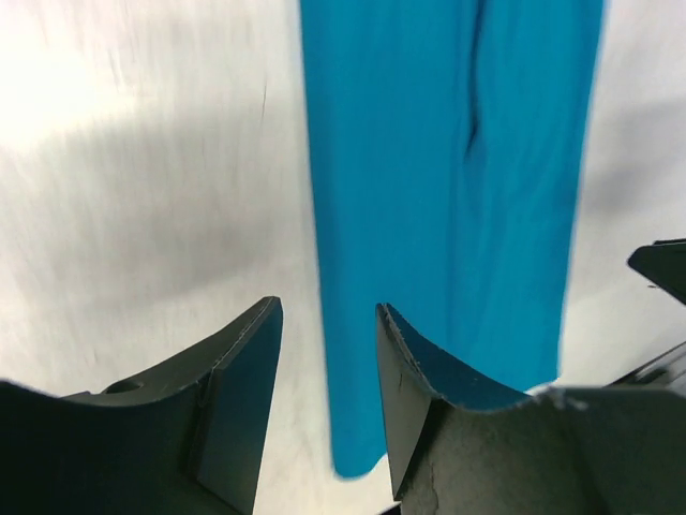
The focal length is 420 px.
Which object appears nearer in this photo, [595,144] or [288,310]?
[288,310]

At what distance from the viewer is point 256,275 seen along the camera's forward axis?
20.8 cm

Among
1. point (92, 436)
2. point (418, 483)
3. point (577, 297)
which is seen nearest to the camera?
point (92, 436)

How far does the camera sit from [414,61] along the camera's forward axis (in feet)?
0.71

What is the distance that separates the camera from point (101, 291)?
6.97 inches

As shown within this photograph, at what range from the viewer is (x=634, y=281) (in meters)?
0.38

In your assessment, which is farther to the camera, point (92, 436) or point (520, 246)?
point (520, 246)

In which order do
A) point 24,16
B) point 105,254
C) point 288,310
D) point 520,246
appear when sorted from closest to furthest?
1. point 24,16
2. point 105,254
3. point 288,310
4. point 520,246

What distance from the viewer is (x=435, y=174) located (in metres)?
0.24

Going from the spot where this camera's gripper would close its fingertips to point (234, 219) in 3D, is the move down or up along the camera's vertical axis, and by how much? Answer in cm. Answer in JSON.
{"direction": "up", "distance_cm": 3.7}

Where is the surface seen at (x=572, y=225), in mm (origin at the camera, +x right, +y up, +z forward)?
(176, 28, 317)

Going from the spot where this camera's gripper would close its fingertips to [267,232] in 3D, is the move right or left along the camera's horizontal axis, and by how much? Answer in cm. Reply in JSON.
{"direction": "left", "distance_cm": 3.1}

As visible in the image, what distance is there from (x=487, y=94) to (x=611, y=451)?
0.25 metres

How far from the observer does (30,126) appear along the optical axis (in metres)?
0.15

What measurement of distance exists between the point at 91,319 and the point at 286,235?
9.3 cm

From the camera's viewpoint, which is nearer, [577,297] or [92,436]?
[92,436]

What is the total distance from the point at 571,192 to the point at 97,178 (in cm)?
30.0

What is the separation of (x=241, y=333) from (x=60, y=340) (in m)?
0.11

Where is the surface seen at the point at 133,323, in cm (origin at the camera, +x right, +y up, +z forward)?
(-9.2, -2.7, 18.6)

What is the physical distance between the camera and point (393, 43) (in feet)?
0.68

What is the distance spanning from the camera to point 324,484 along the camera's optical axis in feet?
0.87

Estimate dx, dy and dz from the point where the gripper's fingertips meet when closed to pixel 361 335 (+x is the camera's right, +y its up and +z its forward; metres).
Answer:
(0.017, -0.026, 0.098)

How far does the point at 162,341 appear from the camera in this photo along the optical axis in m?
0.20

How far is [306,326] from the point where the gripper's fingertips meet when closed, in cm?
8.3

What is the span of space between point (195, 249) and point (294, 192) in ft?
0.18

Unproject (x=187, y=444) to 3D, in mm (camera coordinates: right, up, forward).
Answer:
(-24, -28, 65)

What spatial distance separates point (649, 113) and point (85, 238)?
394mm
